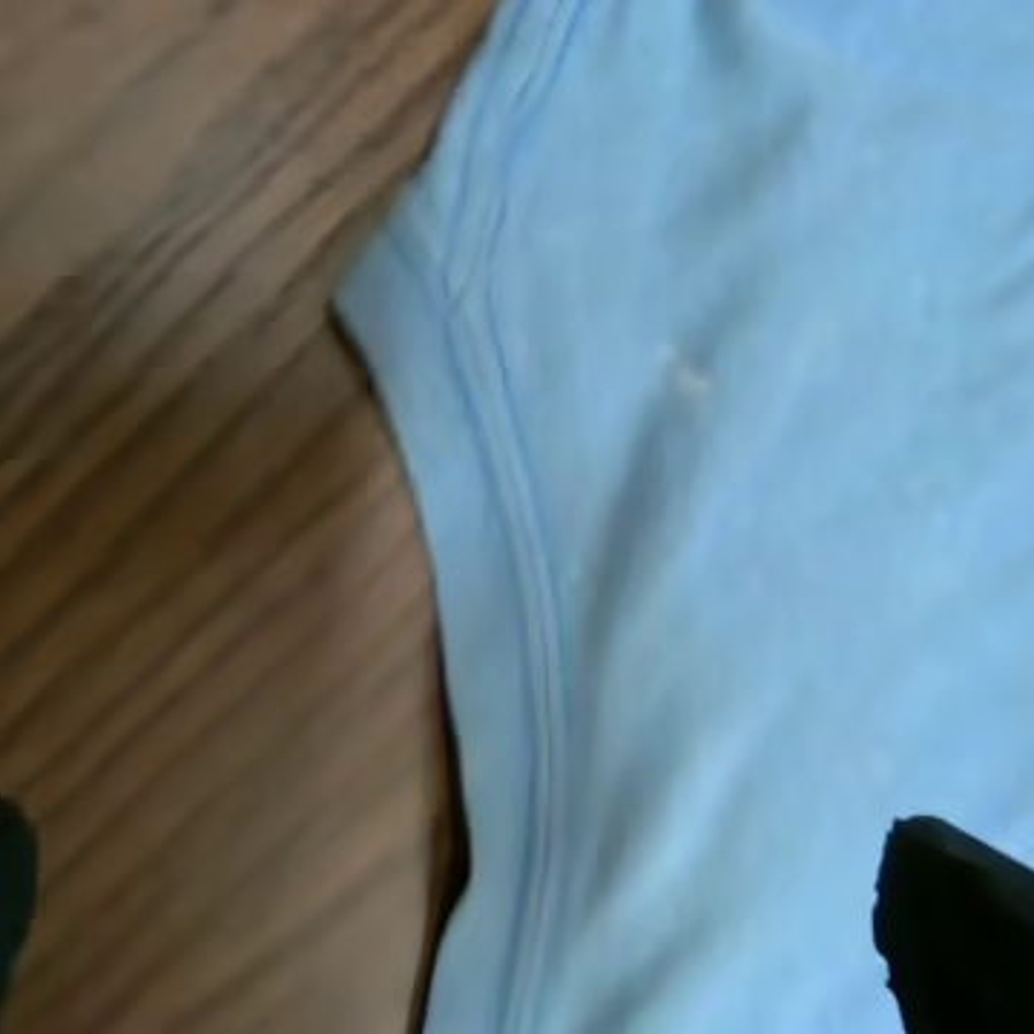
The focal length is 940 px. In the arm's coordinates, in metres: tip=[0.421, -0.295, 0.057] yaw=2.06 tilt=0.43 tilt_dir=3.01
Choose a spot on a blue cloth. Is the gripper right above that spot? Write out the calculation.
Blue cloth: at (857, 303)
Going straight down, the gripper lands at: (359, 676)
Error right in the image ≈ 0.092 m
Error up in the image ≈ 0.065 m
Image right, in the arm's axes = (cos(yaw), sin(yaw)) = (cos(2.06), sin(2.06)) = (-0.470, 0.883)
Image up, in the arm's axes = (-sin(yaw), cos(yaw)) = (-0.883, -0.470)
Move = error right × image right + error up × image up = 0.092 × (-0.470, 0.883) + 0.065 × (-0.883, -0.470) = (-0.101, 0.051) m
New position = tip + move = (0.421, -0.295) + (-0.101, 0.051) = (0.320, -0.244) m
Length of the move = √((-0.101)² + 0.051²) = 0.113 m
Lined up (within 0.02 m)? 0.113 ≥ 0.02, so no
